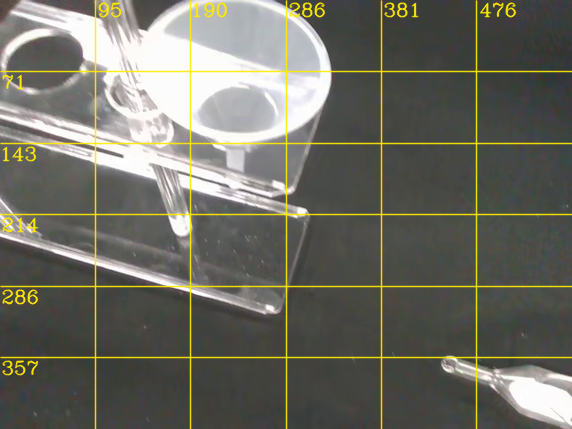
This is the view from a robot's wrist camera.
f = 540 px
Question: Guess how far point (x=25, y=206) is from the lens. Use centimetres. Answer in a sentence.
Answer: The distance between the lens and point (x=25, y=206) is 46.6 centimetres.

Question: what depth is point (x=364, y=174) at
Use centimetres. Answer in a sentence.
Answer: The z-distance from the camera to point (x=364, y=174) is 49.5 centimetres.

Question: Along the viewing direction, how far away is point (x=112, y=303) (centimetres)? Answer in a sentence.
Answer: Measured from the camera, point (x=112, y=303) is 42.8 centimetres away.

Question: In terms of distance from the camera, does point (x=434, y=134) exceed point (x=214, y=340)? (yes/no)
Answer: Yes

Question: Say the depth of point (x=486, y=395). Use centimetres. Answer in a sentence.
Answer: Point (x=486, y=395) is at a depth of 40.7 centimetres.

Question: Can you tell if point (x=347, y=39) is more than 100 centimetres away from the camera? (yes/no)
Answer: No

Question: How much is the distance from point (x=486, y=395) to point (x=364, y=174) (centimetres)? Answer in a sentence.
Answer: Point (x=486, y=395) and point (x=364, y=174) are 20.7 centimetres apart.

